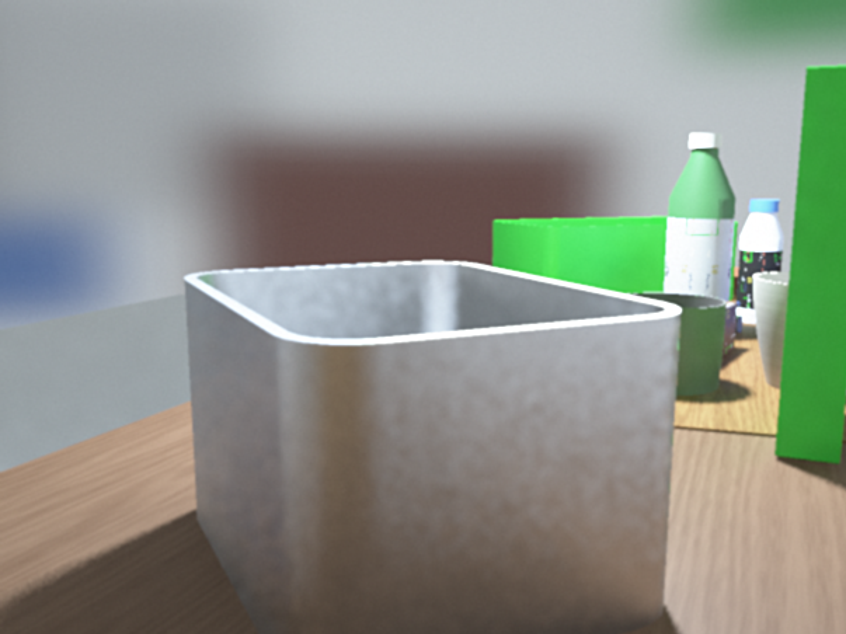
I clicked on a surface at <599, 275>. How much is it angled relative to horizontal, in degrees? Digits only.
90
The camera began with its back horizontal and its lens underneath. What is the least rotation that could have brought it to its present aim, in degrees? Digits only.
80
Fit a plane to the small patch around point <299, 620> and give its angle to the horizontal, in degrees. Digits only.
90
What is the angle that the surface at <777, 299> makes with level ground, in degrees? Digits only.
84
